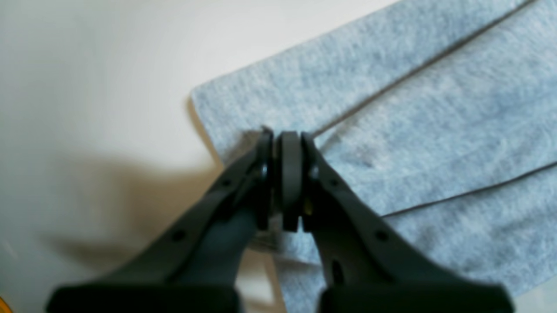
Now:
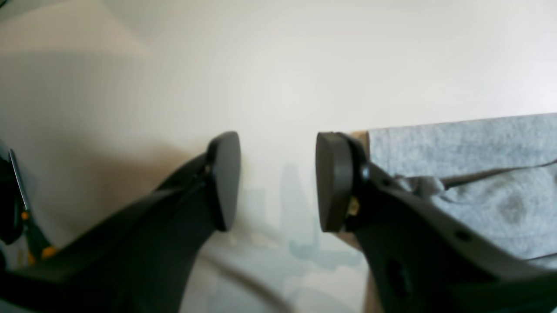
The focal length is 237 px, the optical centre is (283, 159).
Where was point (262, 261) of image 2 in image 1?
hidden
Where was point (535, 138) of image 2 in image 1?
[395, 37]
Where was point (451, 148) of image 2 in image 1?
[295, 84]
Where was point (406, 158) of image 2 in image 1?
[247, 113]
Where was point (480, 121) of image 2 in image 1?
[320, 35]
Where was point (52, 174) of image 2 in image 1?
out of view
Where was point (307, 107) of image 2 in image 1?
[127, 77]
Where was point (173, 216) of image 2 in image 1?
on the gripper
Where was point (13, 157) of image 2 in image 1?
out of view
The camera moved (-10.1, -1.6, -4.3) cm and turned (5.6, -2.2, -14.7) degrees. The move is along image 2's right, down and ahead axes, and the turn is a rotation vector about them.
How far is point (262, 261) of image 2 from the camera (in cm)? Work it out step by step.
In image 1: hidden, so can't triangulate
Estimated depth: about 23.6 cm
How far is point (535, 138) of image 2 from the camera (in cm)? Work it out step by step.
In image 1: (395, 37)
Lens distortion: small
With the camera's turn undone = (395, 37) rotated by (-5.6, 2.2, 14.7) degrees = (426, 95)
Disparity in x = 426 - 535 = -109 px
Pixels from centre = 426 - 283 = 143 px
Depth = (focal length * move right - pixels from centre * move ahead) / disparity = (237 * (-10.1) - 143 * (-4.3)) / (-109) = (-2393.7 - (-614.9)) / (-109) = -1778.8 / (-109) = 16.3 cm
